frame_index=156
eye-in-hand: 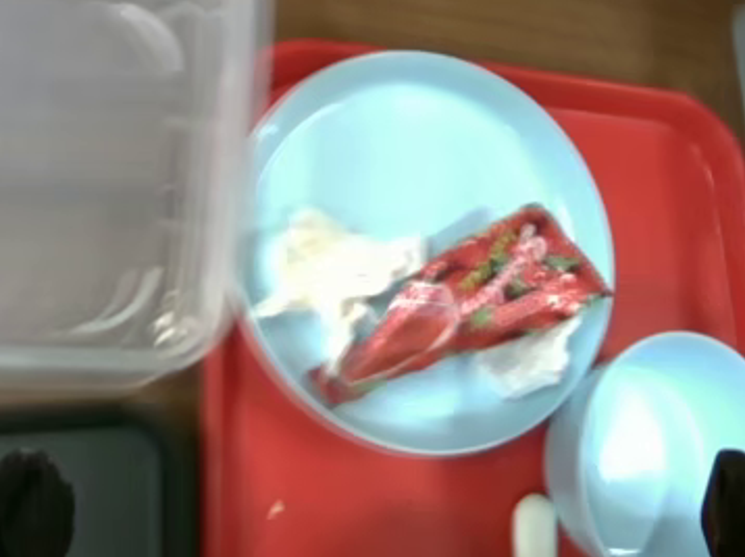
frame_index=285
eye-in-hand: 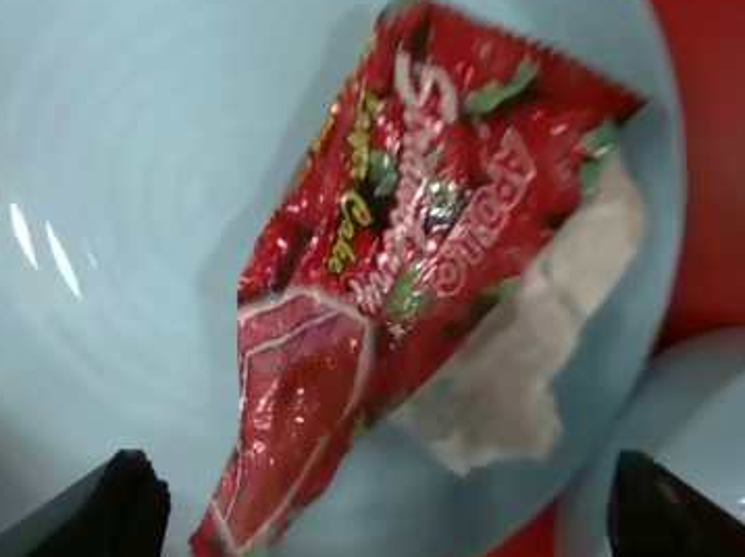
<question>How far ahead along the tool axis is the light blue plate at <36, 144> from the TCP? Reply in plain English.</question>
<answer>Still 7.0 cm.</answer>
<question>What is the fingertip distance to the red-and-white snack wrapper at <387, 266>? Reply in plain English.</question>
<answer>Around 4.4 cm, I'd say.</answer>
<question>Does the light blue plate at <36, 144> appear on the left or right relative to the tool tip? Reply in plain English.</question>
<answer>Hmm, left.</answer>
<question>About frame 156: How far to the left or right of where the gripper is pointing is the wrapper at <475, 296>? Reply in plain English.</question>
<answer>3.9 cm to the right.</answer>
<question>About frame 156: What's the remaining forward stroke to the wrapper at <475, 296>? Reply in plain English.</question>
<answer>The wrapper at <475, 296>: 18.6 cm.</answer>
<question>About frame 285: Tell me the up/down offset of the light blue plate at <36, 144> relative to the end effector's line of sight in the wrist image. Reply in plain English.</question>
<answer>Target offset 2.8 cm up.</answer>
